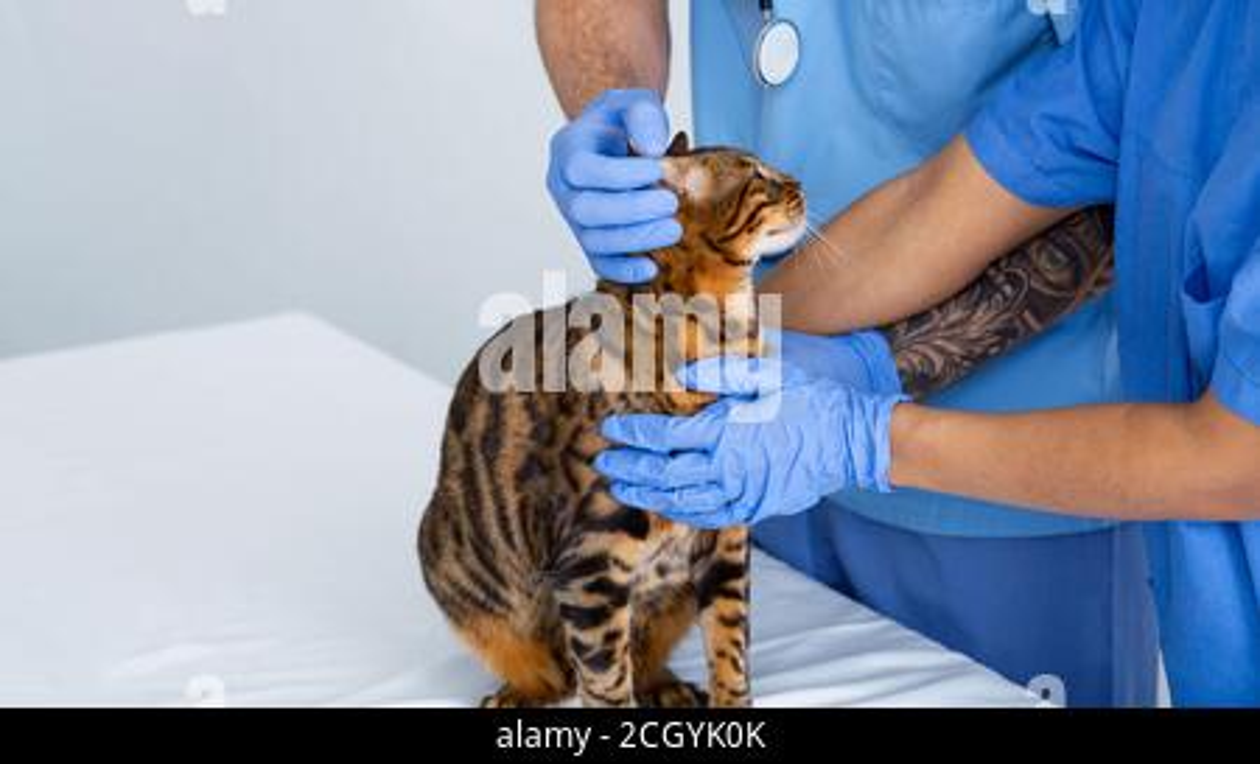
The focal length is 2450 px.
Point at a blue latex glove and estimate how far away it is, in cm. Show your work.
Position in the image: (751, 446)
Edge pixels: (597, 468), (889, 426)
Size in the image = sqrt((889 - 597)**2 + (468 - 426)**2) = 295 px
Actual size ~ 19.7 cm
Distance from the camera = focal length * actual size / size in the image = 2450 * 19.7 / 295 = 163.6 cm
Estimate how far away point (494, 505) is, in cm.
174.4
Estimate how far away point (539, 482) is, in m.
1.704
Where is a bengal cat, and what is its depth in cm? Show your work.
Position in the image: (561, 510)
Edge pixels: (527, 701), (723, 152)
Size in the image = sqrt((723 - 527)**2 + (701 - 152)**2) = 583 px
Actual size ~ 40.5 cm
Distance from the camera = focal length * actual size / size in the image = 2450 * 40.5 / 583 = 170.2 cm
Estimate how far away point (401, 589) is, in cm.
194.5
